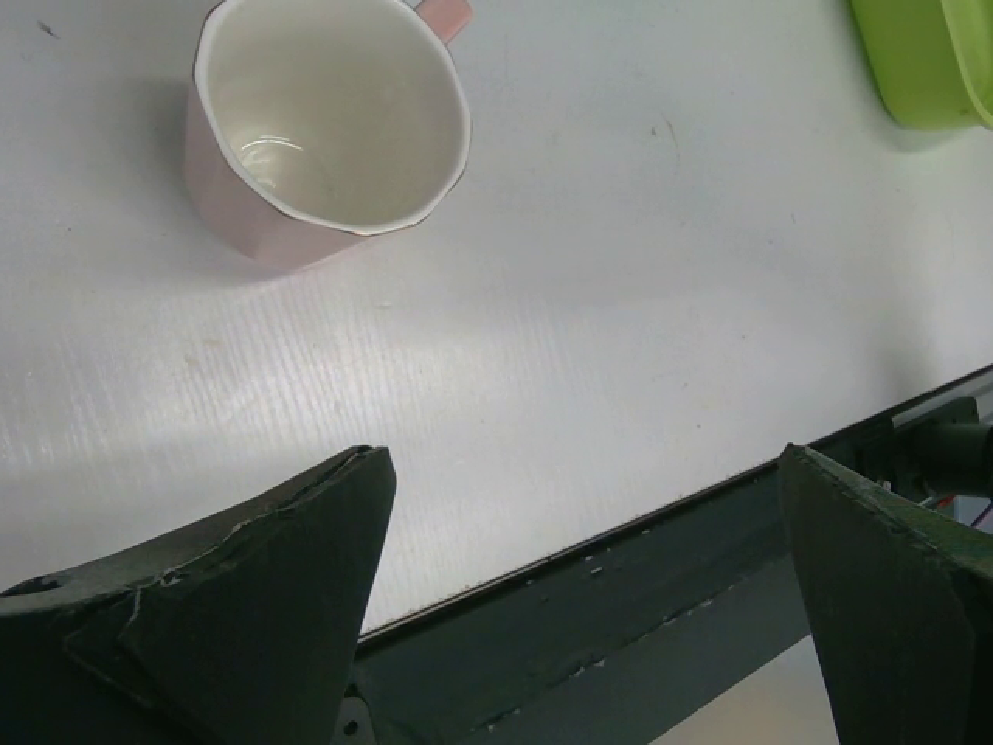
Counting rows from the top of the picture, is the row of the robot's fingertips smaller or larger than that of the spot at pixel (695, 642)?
smaller
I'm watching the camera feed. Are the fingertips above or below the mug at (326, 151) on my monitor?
below
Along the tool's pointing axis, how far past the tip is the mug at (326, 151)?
~18.8 centimeters
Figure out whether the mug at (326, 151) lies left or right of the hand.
left
